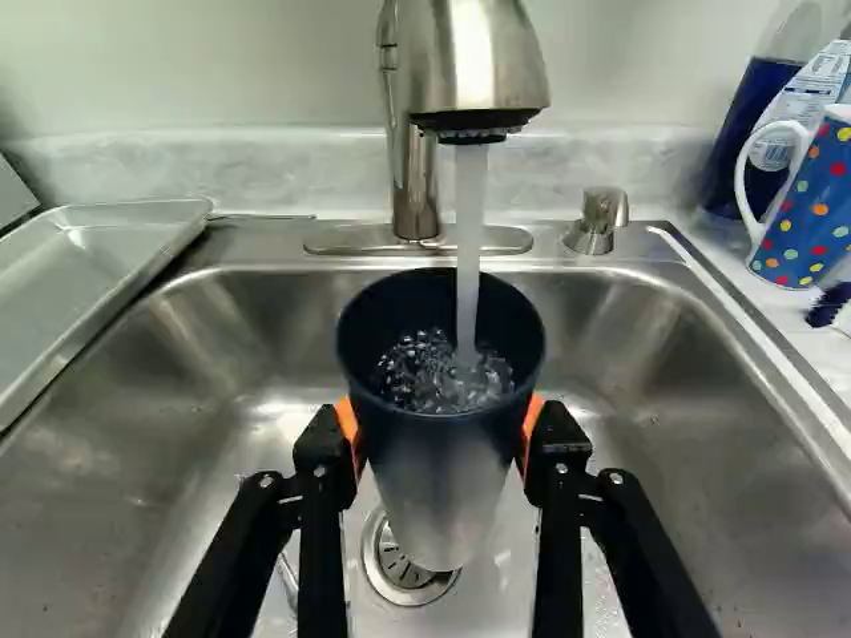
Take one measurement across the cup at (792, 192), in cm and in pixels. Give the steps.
True size ≈ 14.9 cm
Opposite edges: (792, 121), (792, 289)
Size in pixels = 289 - 121 = 168 px
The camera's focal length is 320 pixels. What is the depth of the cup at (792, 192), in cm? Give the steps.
Depth = focal length · true size / size in pixels = 320 · 14.9 / 168 = 28.4 cm
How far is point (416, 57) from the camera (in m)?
0.10
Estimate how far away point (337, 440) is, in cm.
12.5
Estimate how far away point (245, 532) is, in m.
0.10
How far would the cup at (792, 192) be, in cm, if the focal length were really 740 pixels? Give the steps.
Depth = focal length · true size / size in pixels = 740 · 14.9 / 168 = 65.6 cm
